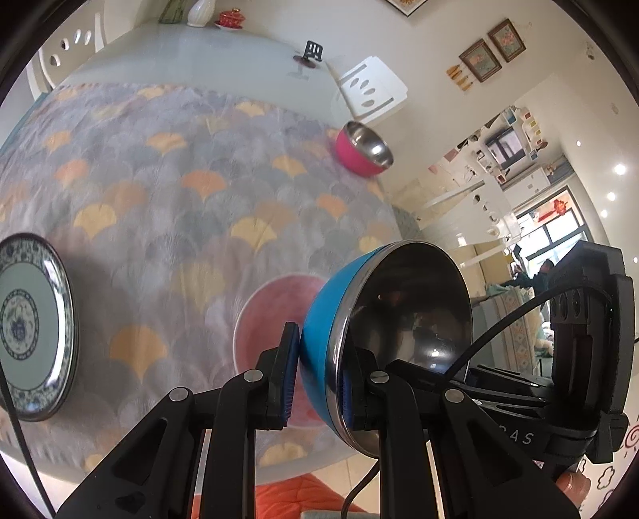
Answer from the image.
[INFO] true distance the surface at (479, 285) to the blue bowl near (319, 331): 2950mm.
